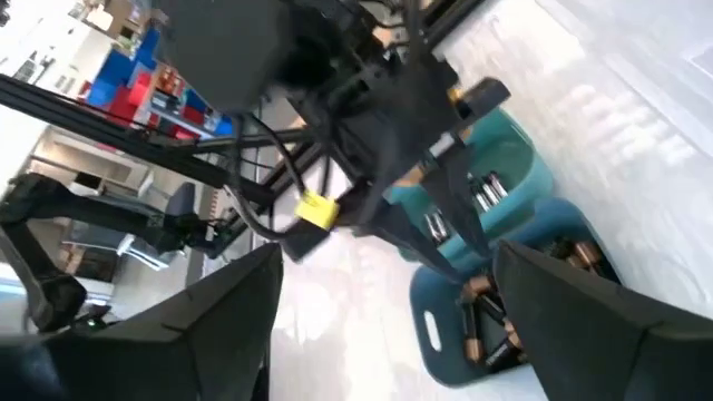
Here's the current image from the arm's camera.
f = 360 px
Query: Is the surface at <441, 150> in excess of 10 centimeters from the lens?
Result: yes
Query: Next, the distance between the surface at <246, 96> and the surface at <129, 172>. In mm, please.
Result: about 4451 millimeters
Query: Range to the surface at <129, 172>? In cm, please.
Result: about 390.9 centimeters
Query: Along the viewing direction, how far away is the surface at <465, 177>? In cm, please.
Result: about 24.7 centimeters
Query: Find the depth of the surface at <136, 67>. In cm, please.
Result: about 362.3 centimeters
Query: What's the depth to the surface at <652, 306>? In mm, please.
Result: about 66 millimeters
